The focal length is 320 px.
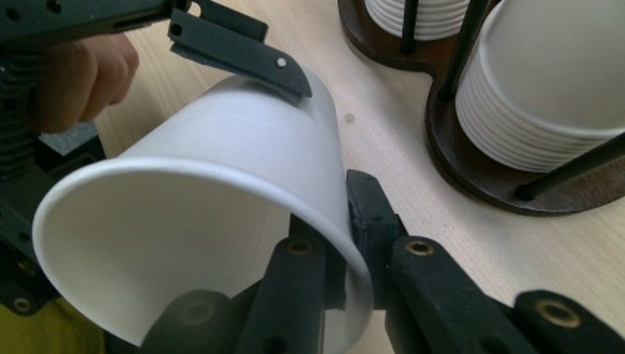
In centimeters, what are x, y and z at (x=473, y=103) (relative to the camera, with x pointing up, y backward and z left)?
(3.3, -14.7, -7.5)

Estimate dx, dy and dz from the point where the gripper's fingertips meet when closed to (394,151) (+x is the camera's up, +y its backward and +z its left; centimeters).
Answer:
(2.1, -7.1, -3.8)

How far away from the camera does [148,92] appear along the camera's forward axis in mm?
227

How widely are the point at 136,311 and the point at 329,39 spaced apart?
0.192 metres

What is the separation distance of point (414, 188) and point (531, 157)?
0.182 feet

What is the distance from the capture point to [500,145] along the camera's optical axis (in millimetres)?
147

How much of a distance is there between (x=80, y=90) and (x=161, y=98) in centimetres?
11.0

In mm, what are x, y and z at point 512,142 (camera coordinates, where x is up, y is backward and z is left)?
(15, -139, -88)

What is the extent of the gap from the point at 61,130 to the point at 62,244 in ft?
0.260

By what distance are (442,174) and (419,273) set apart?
0.129 metres

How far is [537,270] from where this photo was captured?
6.05 inches

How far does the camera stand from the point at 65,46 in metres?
0.107

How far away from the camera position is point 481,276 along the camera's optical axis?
15.7cm

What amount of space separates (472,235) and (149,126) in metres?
0.211

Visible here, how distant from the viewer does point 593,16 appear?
0.086 m

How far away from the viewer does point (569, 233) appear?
156 mm

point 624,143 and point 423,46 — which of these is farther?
point 423,46

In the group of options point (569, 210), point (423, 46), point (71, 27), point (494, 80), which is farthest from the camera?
point (423, 46)

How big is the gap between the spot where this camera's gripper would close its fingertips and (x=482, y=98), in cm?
8.1

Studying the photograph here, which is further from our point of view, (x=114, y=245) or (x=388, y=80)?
(x=388, y=80)

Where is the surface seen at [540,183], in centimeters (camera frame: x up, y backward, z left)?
(-0.3, -13.7, -9.9)

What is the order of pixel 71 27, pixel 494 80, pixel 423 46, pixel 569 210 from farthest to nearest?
1. pixel 423 46
2. pixel 569 210
3. pixel 494 80
4. pixel 71 27

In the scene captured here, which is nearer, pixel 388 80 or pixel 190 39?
pixel 190 39

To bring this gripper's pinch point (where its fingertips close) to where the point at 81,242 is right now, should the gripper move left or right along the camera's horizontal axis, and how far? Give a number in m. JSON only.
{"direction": "left", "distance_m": 0.063}

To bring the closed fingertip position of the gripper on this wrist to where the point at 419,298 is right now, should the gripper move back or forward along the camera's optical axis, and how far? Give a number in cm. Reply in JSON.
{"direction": "back", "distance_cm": 5.8}

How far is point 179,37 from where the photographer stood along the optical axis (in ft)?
0.281

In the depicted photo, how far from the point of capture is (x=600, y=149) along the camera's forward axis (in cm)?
10.3
